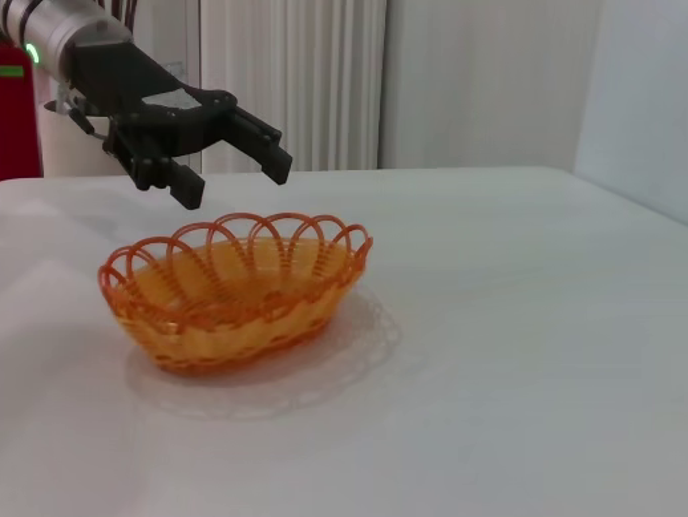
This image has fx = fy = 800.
Relative to the camera, the surface at x=424, y=165 sits at a depth of 162.3 cm.
In camera coordinates, the surface at x=679, y=322 has a depth of 51.2 cm.
Judging by eye, the surface at x=541, y=323 is 49.9 cm from the camera.
